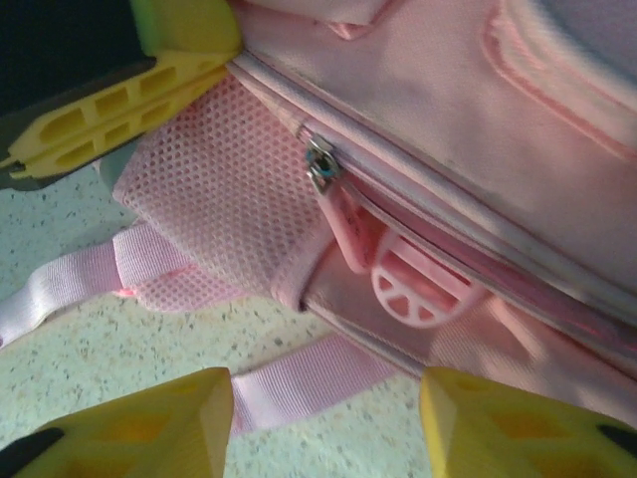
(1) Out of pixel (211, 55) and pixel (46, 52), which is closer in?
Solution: pixel (46, 52)
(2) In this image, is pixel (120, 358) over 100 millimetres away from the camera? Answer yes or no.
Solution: yes
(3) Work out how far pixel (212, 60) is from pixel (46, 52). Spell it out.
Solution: forty millimetres
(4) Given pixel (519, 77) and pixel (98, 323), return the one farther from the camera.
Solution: pixel (98, 323)
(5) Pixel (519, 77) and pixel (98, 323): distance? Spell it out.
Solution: two hundred twenty-five millimetres
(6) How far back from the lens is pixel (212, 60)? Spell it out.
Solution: one hundred one millimetres
